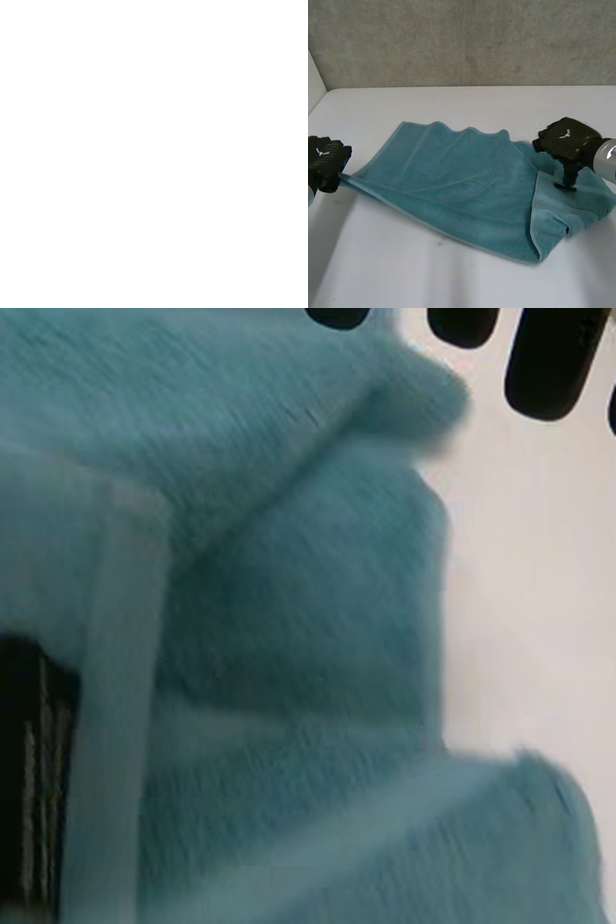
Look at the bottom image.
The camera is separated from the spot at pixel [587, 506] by 474 mm.
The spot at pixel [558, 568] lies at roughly 432 mm from the camera.
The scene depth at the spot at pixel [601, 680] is 415 mm.
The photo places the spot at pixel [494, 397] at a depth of 479 mm.
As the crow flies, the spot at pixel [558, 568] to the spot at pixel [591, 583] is 24 mm.
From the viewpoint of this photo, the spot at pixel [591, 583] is 443 mm away.
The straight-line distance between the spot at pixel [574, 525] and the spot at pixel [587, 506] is 25 mm.
